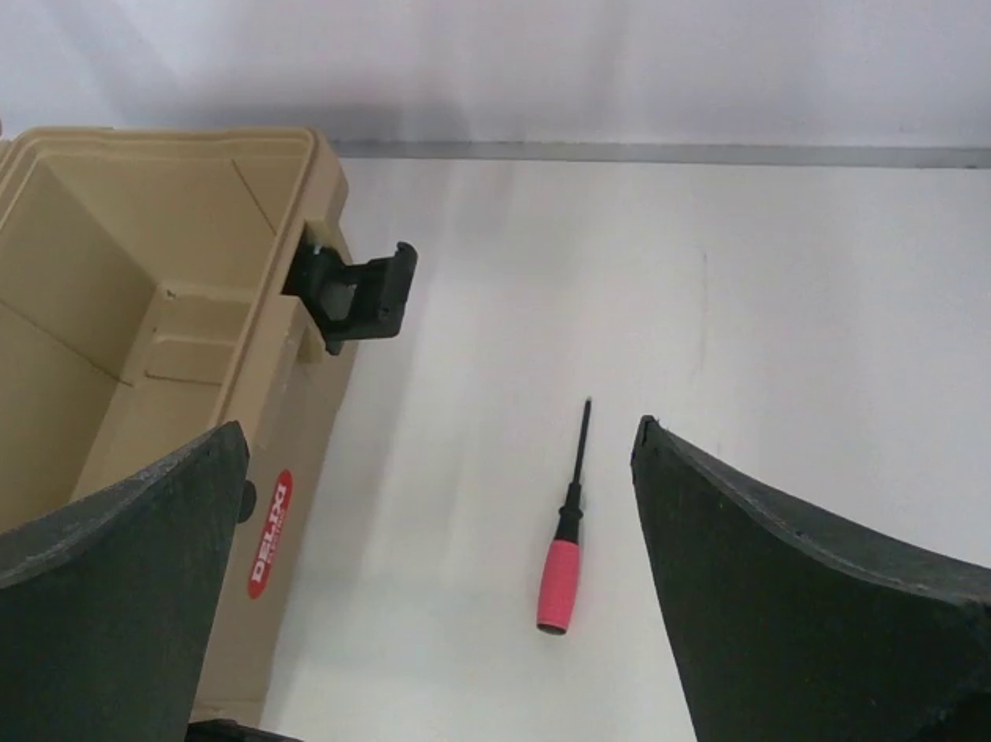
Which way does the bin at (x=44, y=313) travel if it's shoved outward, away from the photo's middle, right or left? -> left
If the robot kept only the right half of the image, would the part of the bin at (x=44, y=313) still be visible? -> no
